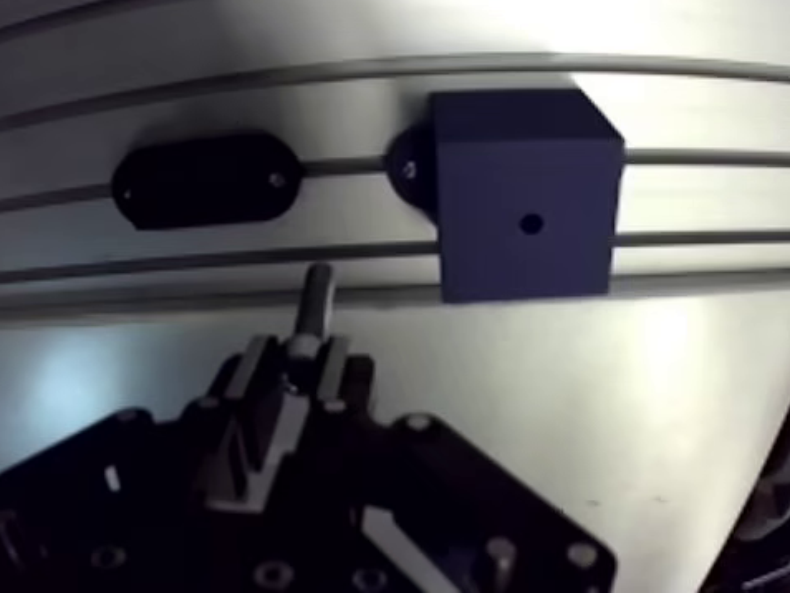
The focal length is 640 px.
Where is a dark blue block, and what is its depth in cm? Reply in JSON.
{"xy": [529, 144], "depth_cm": 23.7}
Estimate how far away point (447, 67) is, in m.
0.293
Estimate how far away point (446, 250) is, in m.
0.263
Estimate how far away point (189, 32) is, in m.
0.273
